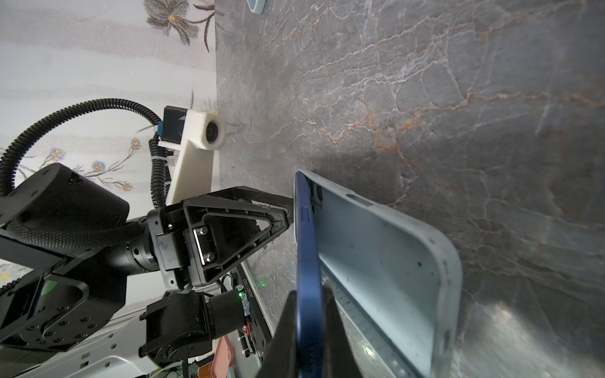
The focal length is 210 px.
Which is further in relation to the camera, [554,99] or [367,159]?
[367,159]

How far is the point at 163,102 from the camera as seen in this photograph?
19.50 inches

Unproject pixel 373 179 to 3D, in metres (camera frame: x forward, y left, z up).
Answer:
(0.137, -0.040, 0.001)

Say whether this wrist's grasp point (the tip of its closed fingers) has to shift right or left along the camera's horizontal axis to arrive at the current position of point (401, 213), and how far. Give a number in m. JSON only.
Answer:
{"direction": "right", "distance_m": 0.053}

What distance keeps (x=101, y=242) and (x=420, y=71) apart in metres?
0.266

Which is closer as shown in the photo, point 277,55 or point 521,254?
point 521,254

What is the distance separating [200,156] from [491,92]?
0.216 m

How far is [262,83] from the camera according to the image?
27.2 cm

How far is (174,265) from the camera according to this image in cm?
17.0

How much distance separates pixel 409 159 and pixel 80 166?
0.644 meters

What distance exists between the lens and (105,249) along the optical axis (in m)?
0.212

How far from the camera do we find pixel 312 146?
0.191m

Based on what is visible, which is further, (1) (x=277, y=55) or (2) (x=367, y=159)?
(1) (x=277, y=55)

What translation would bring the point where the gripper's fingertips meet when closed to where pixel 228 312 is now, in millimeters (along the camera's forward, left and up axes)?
(272, 140, -160)

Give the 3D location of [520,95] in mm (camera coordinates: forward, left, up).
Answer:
(77, -76, 29)

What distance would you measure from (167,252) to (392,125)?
187 millimetres

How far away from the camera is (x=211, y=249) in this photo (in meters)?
0.175

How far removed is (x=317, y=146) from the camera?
184mm

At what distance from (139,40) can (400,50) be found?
560 millimetres

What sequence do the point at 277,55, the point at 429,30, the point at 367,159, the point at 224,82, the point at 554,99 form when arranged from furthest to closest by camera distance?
1. the point at 224,82
2. the point at 277,55
3. the point at 367,159
4. the point at 429,30
5. the point at 554,99

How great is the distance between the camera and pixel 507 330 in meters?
0.087

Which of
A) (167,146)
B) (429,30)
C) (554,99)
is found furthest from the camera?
(167,146)

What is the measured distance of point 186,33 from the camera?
0.477 metres

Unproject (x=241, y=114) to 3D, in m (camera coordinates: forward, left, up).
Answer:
(0.362, 0.117, 0.105)

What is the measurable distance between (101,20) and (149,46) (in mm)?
76

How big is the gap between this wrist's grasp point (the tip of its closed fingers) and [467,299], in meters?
0.073

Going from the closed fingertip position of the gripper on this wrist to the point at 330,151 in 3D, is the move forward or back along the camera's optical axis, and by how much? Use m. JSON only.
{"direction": "forward", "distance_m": 0.076}
